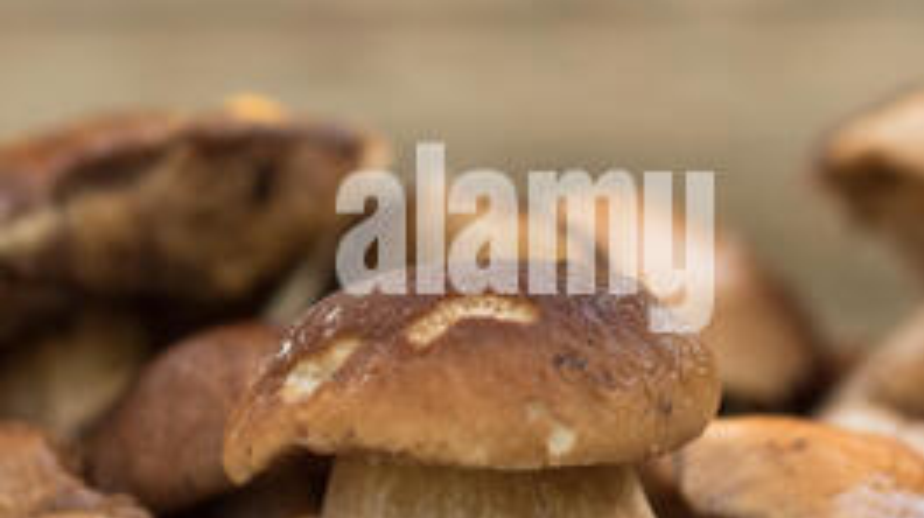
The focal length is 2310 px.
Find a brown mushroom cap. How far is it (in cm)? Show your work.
Location: (477, 379)
Opposite edges: (246, 397), (712, 372)
Size in the image = √((712 − 246)² + (397 − 372)²) = 467 px
Physical size ≈ 7.0 cm
Distance = focal length × physical size / size in the image = 2310 × 7.0 / 467 = 34.6 cm
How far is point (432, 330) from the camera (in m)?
0.35
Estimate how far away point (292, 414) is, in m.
0.35
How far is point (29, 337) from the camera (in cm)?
49.8
